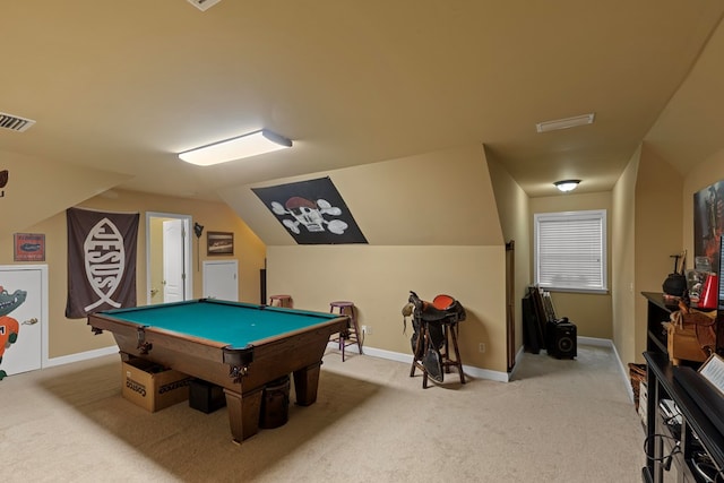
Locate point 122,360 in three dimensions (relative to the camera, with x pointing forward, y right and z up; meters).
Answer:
(3.44, -2.43, -1.21)

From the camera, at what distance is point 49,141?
9.54ft

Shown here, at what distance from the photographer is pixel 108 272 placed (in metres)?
4.83

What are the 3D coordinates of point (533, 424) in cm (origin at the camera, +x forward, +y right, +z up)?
(279, 141, -151)

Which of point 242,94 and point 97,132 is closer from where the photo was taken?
point 242,94

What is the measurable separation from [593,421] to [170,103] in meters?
4.04

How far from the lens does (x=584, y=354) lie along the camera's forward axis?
15.5ft

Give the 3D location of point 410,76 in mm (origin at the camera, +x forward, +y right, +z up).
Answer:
(1848, 262, 902)

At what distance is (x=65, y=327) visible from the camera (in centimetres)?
443

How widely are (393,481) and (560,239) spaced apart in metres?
4.83

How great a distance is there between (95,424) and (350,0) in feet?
11.7

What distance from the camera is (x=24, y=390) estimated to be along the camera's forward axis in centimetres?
349

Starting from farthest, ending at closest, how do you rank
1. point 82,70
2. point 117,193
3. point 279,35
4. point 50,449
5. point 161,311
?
point 117,193, point 161,311, point 50,449, point 82,70, point 279,35

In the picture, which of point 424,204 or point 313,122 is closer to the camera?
point 313,122

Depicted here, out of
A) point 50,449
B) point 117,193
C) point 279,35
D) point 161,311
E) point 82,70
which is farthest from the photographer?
point 117,193

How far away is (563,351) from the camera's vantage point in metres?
4.52

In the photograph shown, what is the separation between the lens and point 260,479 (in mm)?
2129

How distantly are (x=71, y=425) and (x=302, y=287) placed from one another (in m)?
3.15

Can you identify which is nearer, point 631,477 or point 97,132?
point 631,477

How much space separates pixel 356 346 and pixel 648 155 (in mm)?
3901

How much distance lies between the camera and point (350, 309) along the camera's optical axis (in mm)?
4871

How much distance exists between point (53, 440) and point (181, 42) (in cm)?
301

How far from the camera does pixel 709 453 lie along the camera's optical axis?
1.16 m
